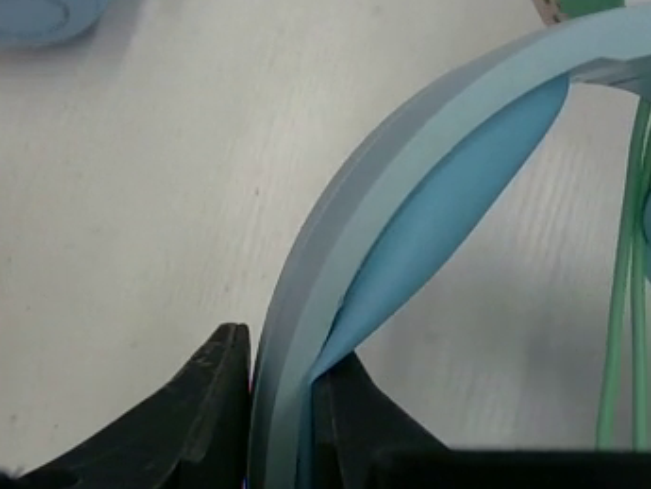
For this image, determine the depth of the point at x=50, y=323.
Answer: 30.0 centimeters
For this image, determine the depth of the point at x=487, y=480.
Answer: 3.3 centimeters
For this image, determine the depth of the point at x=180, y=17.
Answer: 32.3 centimeters
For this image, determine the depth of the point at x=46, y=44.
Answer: 31.8 centimeters
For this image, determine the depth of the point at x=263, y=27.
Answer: 32.4 centimeters
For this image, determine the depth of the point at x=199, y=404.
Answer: 10.0 centimeters
